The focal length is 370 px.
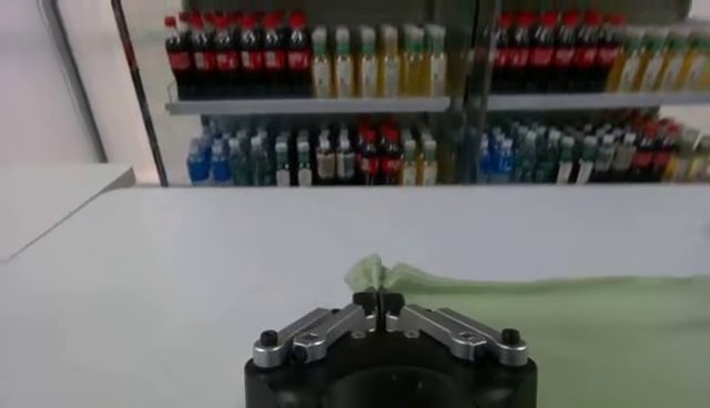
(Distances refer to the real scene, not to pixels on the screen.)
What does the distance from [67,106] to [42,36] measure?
0.275 m

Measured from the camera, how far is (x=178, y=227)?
0.353 meters

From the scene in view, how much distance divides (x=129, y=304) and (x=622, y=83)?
56.44 inches

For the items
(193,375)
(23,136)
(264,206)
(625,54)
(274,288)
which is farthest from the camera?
(23,136)

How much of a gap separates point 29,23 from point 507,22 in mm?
1747

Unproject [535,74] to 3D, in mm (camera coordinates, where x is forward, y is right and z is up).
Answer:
(1158, 566, 425)

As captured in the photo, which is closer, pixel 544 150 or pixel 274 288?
pixel 274 288

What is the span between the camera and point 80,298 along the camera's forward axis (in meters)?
0.269

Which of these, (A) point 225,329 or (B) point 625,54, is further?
(B) point 625,54

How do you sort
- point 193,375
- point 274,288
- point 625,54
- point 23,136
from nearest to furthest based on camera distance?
1. point 193,375
2. point 274,288
3. point 625,54
4. point 23,136

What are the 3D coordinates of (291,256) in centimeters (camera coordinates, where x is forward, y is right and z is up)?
(31.8, -5.9, -4.3)

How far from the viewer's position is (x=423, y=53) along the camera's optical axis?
1.115 metres

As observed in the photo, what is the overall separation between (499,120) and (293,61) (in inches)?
31.57

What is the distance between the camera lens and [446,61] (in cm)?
111.6

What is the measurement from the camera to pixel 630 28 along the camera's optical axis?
113.5 centimetres

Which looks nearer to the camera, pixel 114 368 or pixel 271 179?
pixel 114 368

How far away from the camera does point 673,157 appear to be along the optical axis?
1249 millimetres

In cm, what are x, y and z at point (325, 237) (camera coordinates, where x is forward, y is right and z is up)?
(34.3, -3.1, -2.8)

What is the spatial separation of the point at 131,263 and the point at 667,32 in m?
1.506

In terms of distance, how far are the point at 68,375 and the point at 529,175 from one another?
4.371 feet

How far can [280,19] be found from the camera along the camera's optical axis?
1059mm

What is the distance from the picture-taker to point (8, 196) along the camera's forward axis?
0.405 m

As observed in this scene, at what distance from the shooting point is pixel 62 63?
1482mm
